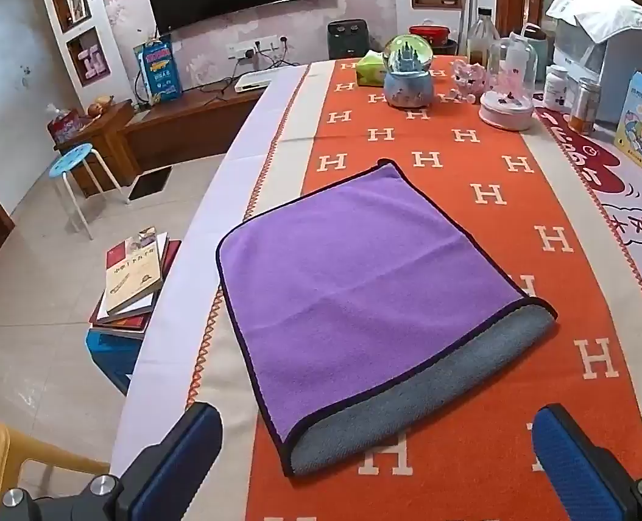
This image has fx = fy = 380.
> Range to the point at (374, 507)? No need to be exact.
25 cm
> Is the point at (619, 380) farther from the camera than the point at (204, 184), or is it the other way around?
The point at (204, 184)
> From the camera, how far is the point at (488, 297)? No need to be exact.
36 cm
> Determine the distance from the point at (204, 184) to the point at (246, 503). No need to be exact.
201 cm
